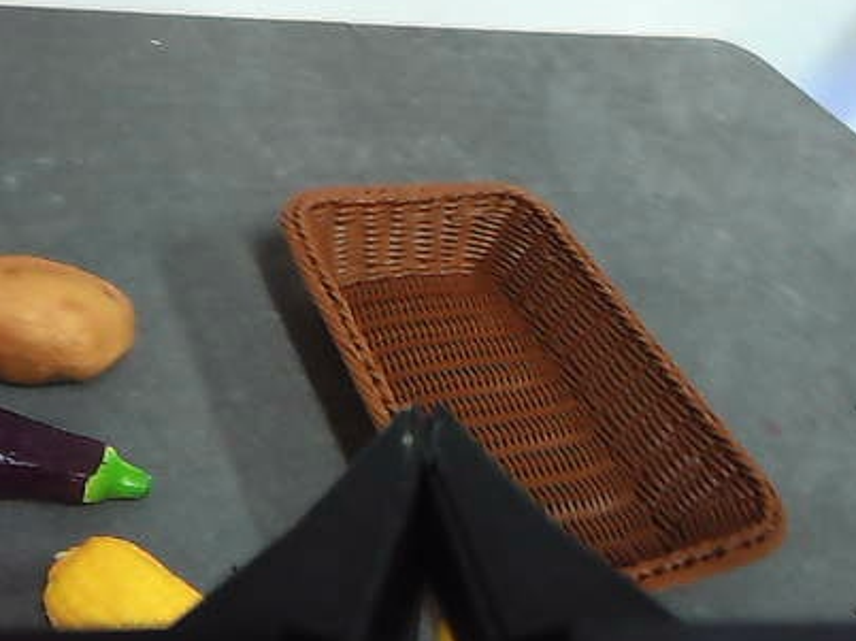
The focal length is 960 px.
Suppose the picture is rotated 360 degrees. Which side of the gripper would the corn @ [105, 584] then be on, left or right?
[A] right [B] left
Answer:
B
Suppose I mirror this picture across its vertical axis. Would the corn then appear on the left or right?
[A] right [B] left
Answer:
A
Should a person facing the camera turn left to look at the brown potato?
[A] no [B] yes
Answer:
A
